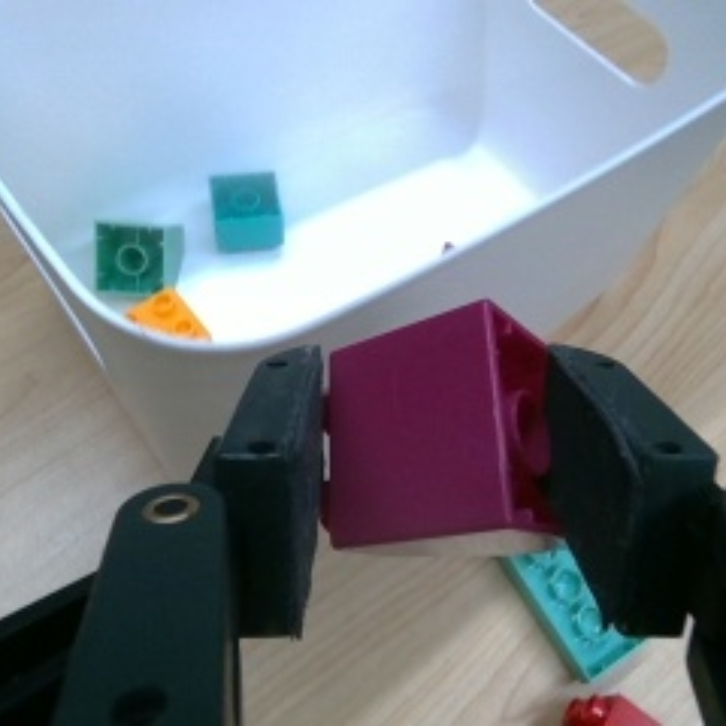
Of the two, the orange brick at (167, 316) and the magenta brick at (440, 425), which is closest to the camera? the magenta brick
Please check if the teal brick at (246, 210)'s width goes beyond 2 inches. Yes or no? no
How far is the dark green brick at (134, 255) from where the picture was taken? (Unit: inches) 11.4 inches
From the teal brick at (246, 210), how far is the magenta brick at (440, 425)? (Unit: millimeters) 236 millimeters
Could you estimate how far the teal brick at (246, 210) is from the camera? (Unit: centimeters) 30.7 centimeters
